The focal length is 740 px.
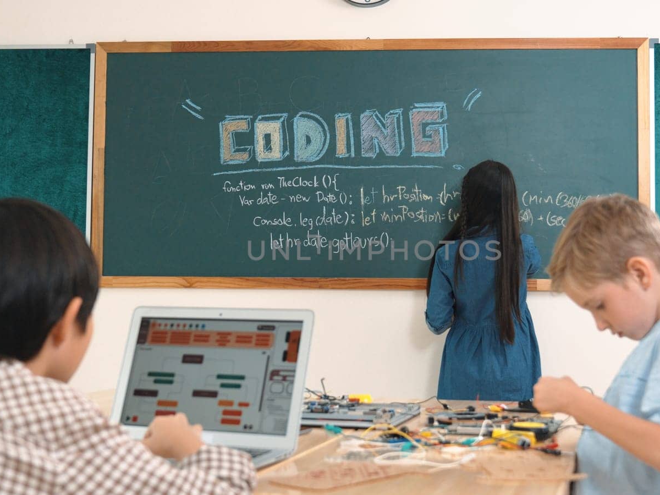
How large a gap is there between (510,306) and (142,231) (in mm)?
1683

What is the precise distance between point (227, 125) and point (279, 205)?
432 millimetres

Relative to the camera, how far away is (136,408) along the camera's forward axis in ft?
4.82

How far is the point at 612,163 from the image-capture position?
3104 mm

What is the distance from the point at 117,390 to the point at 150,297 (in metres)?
1.94

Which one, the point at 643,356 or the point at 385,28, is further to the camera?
the point at 385,28

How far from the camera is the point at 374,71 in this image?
3267mm

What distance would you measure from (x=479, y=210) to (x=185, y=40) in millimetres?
1596

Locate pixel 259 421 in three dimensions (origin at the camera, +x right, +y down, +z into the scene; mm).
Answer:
(-130, 322, 1388)

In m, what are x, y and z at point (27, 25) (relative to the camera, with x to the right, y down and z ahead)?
(-1.41, -1.04, 3.54)

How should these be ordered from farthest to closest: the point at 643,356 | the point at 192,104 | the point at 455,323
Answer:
1. the point at 192,104
2. the point at 455,323
3. the point at 643,356

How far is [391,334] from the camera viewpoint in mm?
3220

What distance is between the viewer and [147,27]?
3.45 metres

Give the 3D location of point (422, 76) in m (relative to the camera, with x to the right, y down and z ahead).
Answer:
(0.40, -0.75, 3.23)

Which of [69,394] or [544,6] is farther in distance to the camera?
[544,6]

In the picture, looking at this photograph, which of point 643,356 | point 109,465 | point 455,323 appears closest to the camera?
point 109,465

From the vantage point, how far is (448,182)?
3.19 meters

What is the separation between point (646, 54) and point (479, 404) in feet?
6.35

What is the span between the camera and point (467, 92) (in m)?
3.19

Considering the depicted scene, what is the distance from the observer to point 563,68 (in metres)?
3.15

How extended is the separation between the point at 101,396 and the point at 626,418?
5.25ft

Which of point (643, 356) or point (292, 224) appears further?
point (292, 224)

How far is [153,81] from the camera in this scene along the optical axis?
11.2 feet
